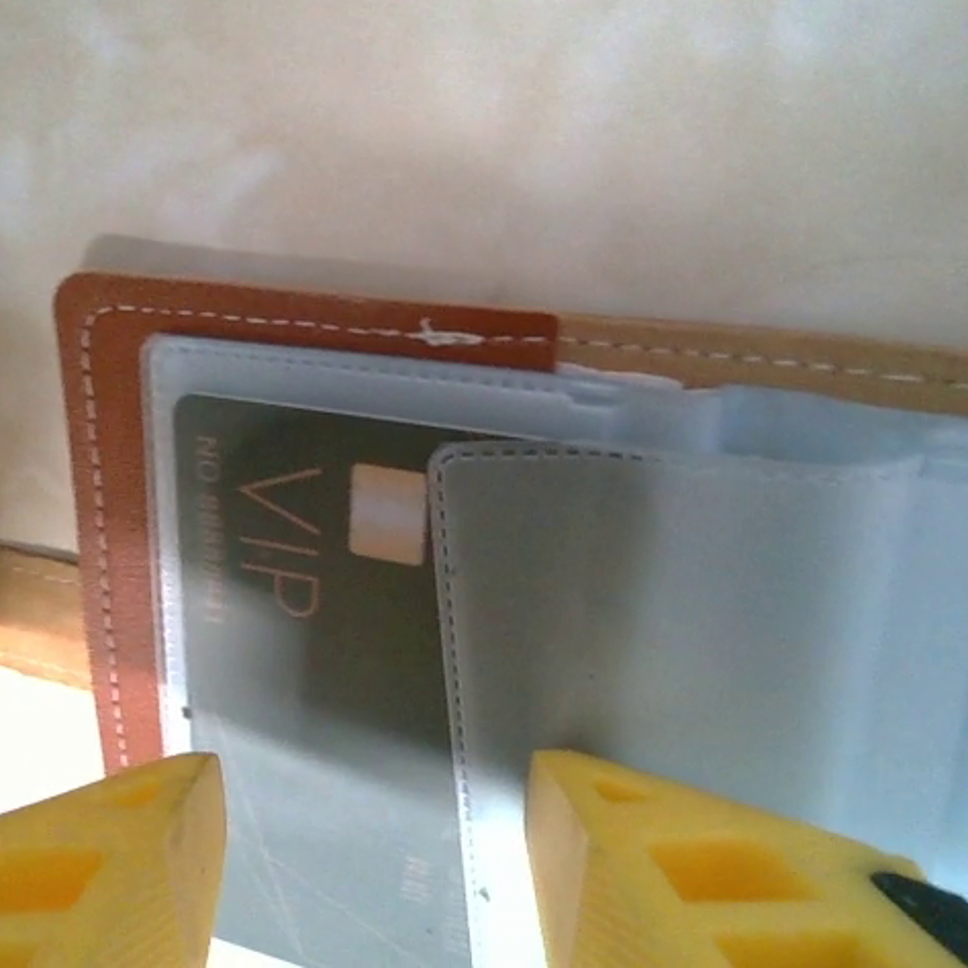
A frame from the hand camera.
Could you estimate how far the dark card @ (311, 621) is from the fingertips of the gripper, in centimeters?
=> 2.1 cm
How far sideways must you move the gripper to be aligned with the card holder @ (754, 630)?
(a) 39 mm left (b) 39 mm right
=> b
